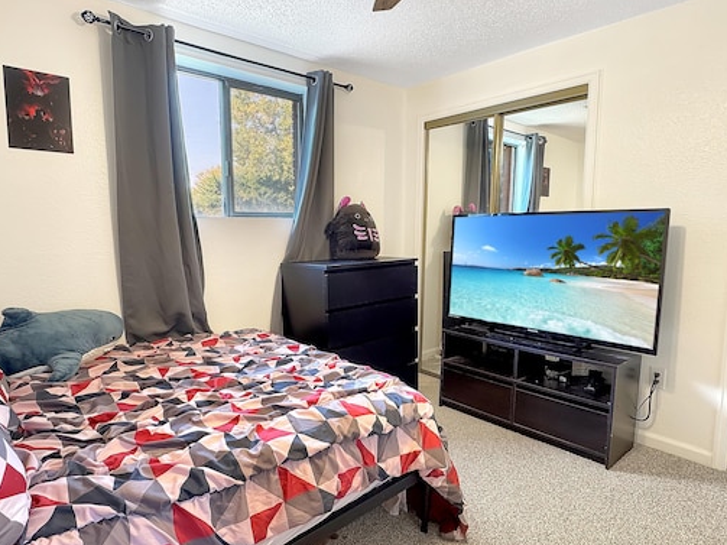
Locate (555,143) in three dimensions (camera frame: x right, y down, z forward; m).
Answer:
(1.31, -0.88, 3.00)

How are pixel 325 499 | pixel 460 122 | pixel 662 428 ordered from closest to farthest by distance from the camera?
pixel 325 499
pixel 662 428
pixel 460 122

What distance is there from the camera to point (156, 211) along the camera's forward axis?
233cm

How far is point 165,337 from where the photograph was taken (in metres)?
2.37

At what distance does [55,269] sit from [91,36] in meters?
1.21

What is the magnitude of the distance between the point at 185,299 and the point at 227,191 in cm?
78

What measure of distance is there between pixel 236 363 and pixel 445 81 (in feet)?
8.90

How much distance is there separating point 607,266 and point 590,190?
58 centimetres

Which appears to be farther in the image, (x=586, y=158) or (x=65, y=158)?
(x=586, y=158)

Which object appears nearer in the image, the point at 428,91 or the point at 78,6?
the point at 78,6

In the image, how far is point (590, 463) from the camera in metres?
2.32

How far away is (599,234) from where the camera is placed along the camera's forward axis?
2372 mm

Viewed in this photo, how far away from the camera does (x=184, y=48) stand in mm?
2439

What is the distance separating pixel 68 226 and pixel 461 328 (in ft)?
7.99

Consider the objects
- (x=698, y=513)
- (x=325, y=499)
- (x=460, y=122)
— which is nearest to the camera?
(x=325, y=499)

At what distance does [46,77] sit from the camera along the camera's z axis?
2008 millimetres

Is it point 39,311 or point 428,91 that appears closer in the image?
point 39,311

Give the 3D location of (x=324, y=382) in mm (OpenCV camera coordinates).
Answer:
(-161, 446, 1726)

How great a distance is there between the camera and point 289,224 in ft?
9.95

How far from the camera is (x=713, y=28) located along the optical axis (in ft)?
7.32

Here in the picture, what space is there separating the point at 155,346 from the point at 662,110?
118 inches

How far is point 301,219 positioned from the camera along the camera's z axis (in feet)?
9.78

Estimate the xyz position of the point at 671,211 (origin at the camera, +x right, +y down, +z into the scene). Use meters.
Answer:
(1.64, -0.32, 2.38)
